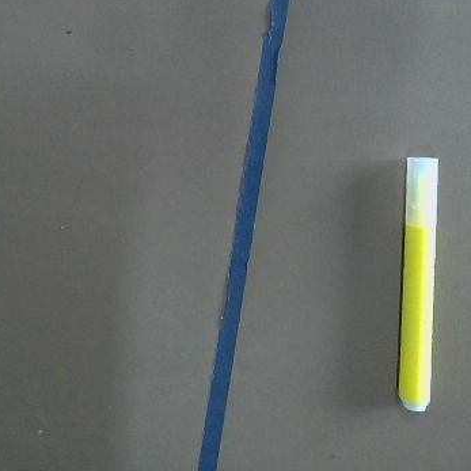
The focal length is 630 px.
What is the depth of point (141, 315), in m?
0.34
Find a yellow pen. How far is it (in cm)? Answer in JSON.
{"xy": [418, 288], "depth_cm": 33.2}
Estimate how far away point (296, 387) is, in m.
0.34
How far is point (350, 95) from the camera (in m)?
0.34
